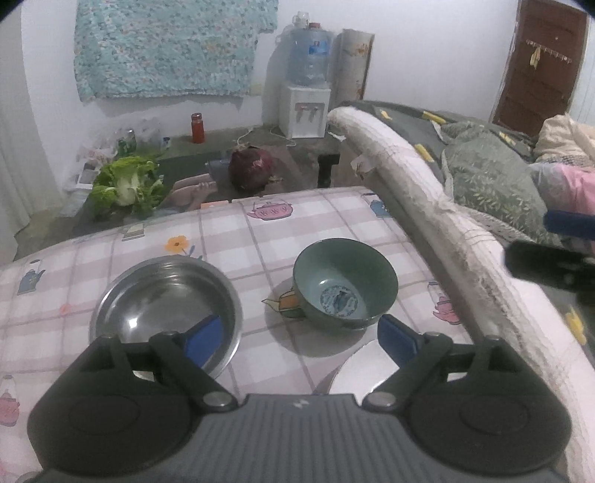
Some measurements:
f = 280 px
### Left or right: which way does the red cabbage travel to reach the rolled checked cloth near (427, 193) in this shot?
Right.

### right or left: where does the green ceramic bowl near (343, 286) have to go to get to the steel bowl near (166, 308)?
Left.

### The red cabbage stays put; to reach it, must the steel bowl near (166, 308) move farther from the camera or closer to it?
Farther.

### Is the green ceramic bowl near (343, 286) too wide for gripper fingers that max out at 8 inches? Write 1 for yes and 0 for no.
0

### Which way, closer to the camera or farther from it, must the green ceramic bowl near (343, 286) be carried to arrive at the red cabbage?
Farther.

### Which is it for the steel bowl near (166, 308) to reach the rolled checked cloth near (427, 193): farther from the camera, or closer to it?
Farther.

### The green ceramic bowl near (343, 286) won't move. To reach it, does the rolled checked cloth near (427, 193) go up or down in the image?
Down.

